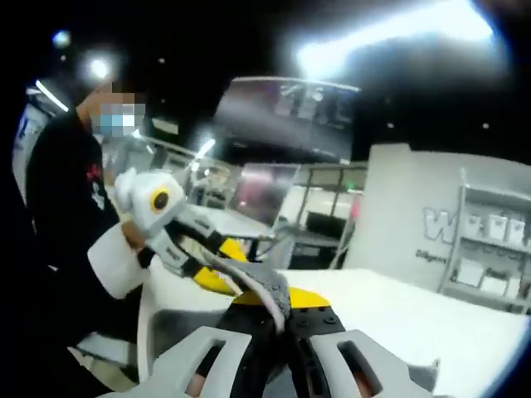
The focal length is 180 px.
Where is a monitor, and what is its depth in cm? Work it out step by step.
Position in the image: (264, 184)
Endpoints: (249, 217), (273, 164)
Apparent size = sqrt((273 - 249)^2 + (217 - 164)^2) = 58 px
True size ≈ 22.1 cm
Distance from the camera = focal length * true size / apparent size = 180 * 22.1 / 58 = 68.6 cm
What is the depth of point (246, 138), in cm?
66.1
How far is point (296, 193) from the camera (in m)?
5.011
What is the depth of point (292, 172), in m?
0.581
